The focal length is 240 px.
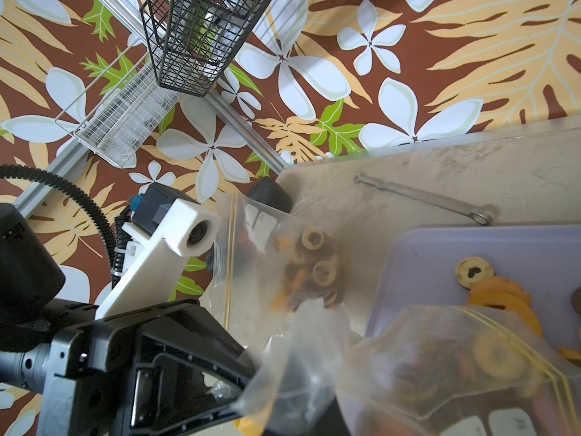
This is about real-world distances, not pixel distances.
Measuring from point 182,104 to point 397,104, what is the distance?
0.558 metres

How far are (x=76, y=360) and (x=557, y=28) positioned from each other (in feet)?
1.430

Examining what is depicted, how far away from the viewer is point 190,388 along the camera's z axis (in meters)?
0.167

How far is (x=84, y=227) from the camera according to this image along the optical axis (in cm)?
59.0

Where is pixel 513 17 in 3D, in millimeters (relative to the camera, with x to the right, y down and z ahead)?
(220, -184, 228)

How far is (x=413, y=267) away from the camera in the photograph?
0.897 ft

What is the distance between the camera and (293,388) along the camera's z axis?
2.77 inches

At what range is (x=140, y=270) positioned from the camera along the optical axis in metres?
0.157

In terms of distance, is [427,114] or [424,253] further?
[427,114]

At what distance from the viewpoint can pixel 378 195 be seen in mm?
387

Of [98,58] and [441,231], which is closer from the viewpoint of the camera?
[441,231]

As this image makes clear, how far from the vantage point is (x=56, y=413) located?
12.4cm

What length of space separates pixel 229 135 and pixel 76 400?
0.704m

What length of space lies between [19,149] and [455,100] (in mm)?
792

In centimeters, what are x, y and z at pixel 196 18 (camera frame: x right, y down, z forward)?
(-9.0, -17.9, 23.9)

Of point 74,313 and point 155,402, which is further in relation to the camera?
point 74,313

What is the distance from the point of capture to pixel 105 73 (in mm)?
573
